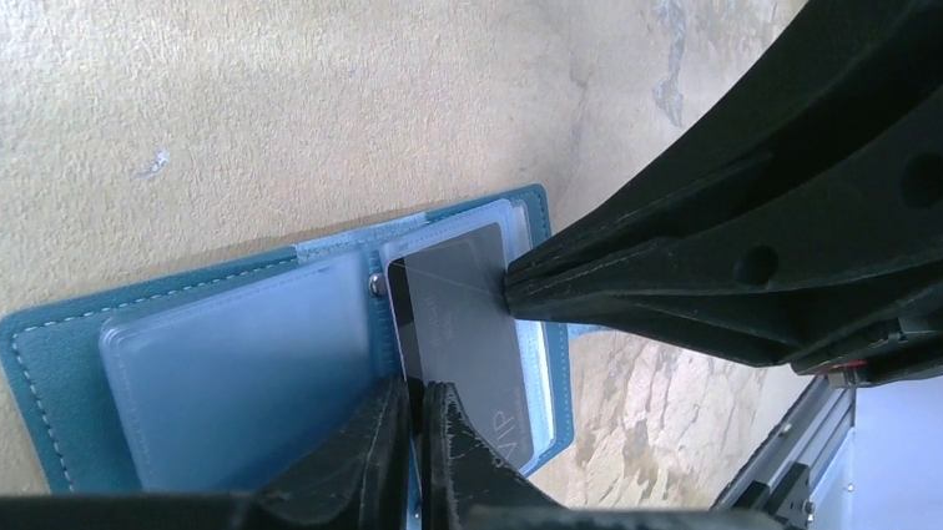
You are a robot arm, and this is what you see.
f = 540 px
Need the left-right offset of the dark grey card marked VIP at (465, 337) wrt the fingertips. Reply in plain English.
=> Roughly 1.3 cm right for the dark grey card marked VIP at (465, 337).
How far ahead, along the approach direction, is the dark grey card marked VIP at (465, 337) from the gripper fingers? Tell me briefly.
=> Close to 2.1 cm.
